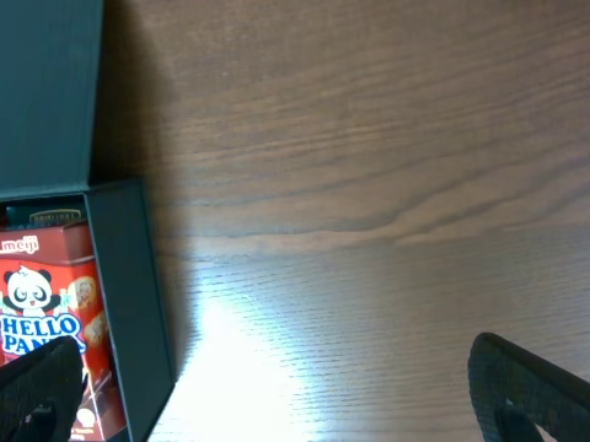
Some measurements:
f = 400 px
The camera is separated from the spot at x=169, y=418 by 34.3 cm.
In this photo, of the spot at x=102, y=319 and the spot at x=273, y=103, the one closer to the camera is the spot at x=102, y=319.
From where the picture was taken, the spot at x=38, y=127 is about 23.2 cm away.
